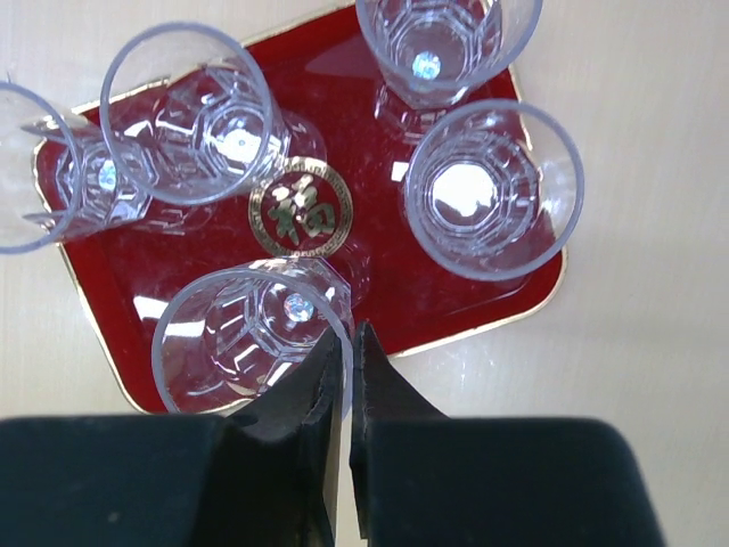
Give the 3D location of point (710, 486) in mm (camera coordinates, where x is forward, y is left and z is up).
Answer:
(251, -193, -118)

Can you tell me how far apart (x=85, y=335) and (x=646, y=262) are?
0.310 metres

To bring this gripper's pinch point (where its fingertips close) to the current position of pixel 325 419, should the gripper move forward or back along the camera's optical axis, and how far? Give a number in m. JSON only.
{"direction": "back", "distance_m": 0.073}

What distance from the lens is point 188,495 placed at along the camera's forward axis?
3.0cm

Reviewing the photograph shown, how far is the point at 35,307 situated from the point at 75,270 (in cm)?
5.0

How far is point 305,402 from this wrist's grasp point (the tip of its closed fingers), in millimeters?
66

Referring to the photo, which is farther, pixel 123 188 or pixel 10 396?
pixel 10 396

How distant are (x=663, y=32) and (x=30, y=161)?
1.084 ft

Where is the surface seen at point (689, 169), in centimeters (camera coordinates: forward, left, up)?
(22.6, -16.4, 5.5)

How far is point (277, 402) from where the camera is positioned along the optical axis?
0.083 metres

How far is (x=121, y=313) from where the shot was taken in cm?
24.4

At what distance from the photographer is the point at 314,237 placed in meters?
0.237

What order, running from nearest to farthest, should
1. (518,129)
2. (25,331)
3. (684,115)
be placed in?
(518,129) → (684,115) → (25,331)

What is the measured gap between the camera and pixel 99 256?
9.51 inches

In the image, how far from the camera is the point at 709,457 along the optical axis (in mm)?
248

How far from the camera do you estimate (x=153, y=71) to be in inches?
6.85

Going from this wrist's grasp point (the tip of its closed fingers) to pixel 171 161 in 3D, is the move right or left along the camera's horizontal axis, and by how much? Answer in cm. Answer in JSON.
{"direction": "left", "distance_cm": 8.2}

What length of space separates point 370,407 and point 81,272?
21.3 cm

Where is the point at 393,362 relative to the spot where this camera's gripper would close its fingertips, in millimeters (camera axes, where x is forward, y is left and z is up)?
(99, -20, -28)

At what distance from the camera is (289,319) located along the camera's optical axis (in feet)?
0.653

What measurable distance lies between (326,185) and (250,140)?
44 mm

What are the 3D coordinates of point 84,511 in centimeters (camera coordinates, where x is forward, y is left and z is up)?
(3.0, 1.9, -1.6)

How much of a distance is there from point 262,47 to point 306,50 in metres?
0.022

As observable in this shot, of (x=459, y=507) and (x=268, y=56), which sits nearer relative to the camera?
(x=459, y=507)

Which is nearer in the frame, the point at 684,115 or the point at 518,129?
the point at 518,129

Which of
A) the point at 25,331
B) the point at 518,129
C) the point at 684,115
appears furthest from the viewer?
the point at 25,331

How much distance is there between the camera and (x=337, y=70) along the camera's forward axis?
22.4cm
